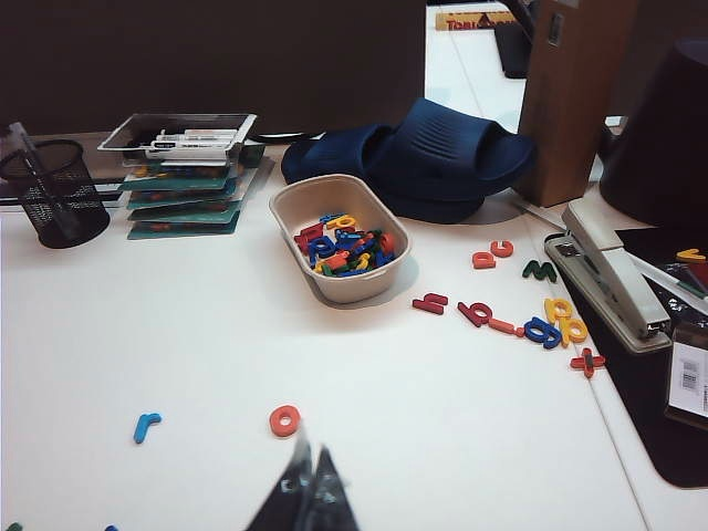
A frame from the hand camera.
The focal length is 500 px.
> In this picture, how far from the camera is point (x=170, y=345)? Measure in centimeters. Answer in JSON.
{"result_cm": 47.7}
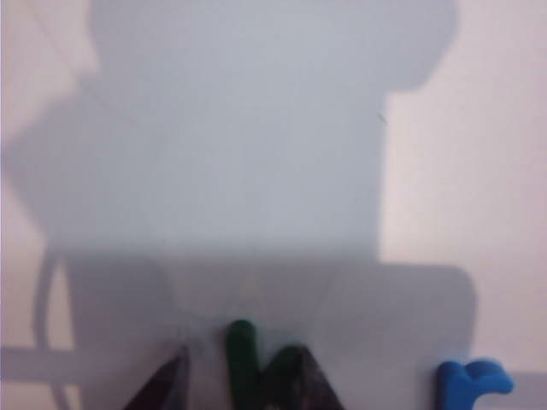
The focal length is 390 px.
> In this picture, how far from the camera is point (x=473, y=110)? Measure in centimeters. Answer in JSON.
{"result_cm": 9.0}
